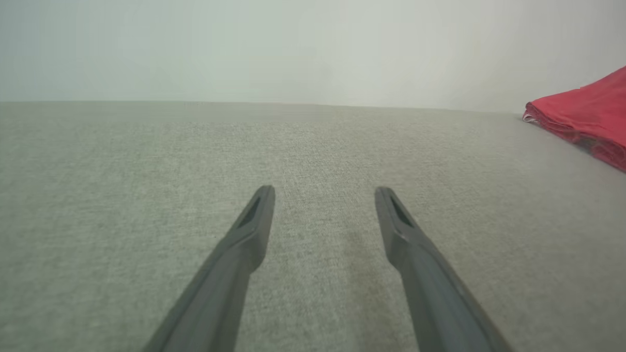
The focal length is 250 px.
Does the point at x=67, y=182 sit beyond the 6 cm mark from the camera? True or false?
True.

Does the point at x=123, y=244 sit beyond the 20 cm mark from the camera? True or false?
False.

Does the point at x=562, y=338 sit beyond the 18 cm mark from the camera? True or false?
False.

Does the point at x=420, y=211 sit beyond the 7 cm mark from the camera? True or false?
True.

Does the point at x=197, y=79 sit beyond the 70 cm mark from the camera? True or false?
False.

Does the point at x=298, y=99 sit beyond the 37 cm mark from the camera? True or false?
True.

